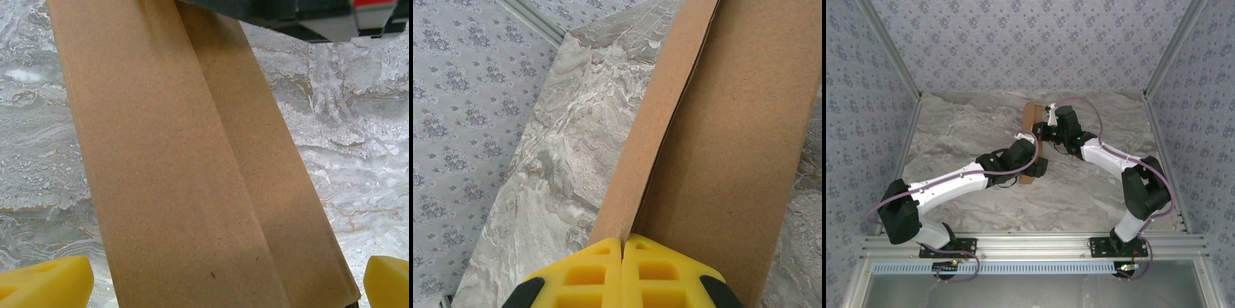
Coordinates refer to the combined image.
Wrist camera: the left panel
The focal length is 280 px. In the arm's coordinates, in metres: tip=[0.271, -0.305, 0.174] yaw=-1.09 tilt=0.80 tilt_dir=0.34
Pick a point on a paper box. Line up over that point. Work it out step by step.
Paper box: pixel (200, 182)
Spot straight below the gripper: (228, 272)
Error right in the image ≈ -0.011 m
Error up in the image ≈ 0.029 m
Image right, in the arm's axes = (cos(yaw), sin(yaw)) = (cos(-1.09), sin(-1.09)) = (0.462, -0.887)
Image up, in the arm's axes = (-sin(yaw), cos(yaw)) = (0.887, 0.462)
Move = error right × image right + error up × image up = -0.011 × (0.462, -0.887) + 0.029 × (0.887, 0.462) = (0.021, 0.023) m
New position = tip + move = (0.271, -0.305) + (0.021, 0.023) = (0.292, -0.282) m
Distance to move = √(0.021² + 0.023²) = 0.031 m
Lined up already (within 0.02 m)? 0.031 ≥ 0.02, so no
